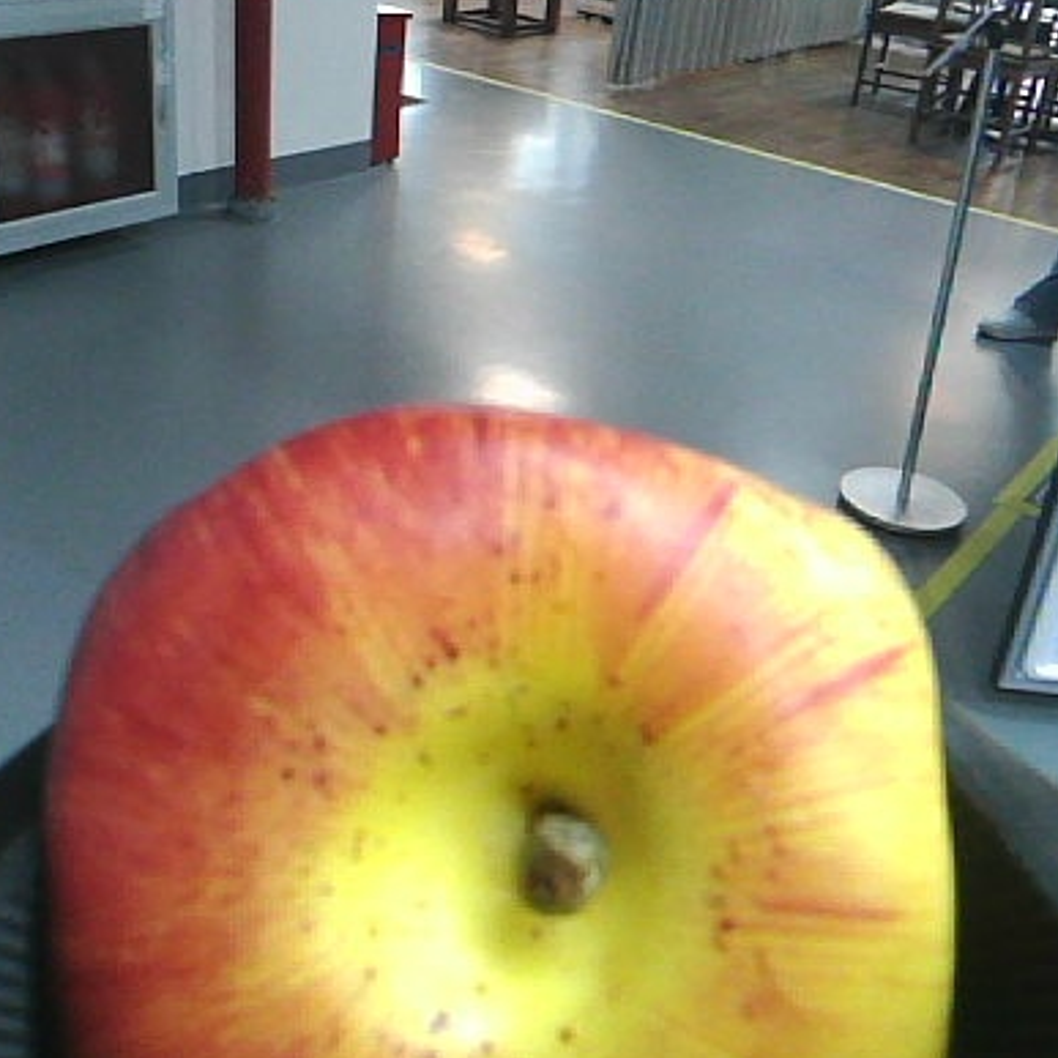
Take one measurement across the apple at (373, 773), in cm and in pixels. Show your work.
Actual span ≈ 6.2 cm
Edge pixels: (50, 773), (941, 773)
Span in pixels = 941 - 50 = 891 px
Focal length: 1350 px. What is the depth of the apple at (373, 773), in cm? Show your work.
Distance from the camera = focal length × actual span / span in pixels = 1350 × 6.2 / 891 = 9.4 cm
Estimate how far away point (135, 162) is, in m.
3.840
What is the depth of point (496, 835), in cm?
9.5
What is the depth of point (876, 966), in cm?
9.1
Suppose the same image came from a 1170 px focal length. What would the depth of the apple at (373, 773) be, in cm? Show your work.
Distance from the camera = focal length × actual span / span in pixels = 1170 × 6.2 / 891 = 8.1 cm
